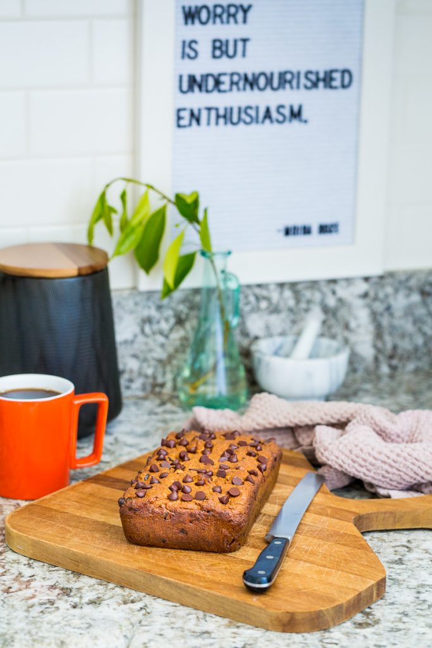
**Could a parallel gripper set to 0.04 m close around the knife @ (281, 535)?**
yes

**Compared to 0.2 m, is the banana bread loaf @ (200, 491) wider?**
no

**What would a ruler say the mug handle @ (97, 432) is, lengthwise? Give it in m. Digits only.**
0.08

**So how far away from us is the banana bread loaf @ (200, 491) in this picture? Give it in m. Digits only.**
1.39

